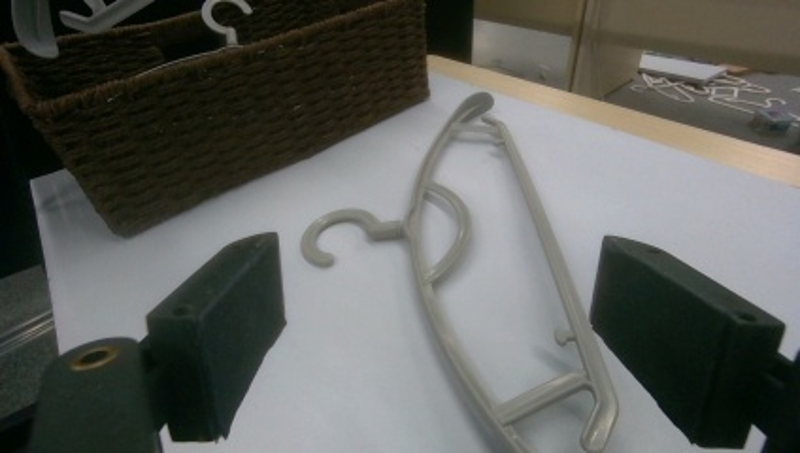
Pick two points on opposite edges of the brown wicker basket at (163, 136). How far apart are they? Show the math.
Real size ≈ 36.5 cm
Opposite edges: (50, 143), (425, 75)
Size in the image = sqrt((425 - 50)^2 + (143 - 75)^2) = 381 px
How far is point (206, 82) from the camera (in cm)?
34.3
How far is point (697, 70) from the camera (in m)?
1.859
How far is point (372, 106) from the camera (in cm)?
46.2
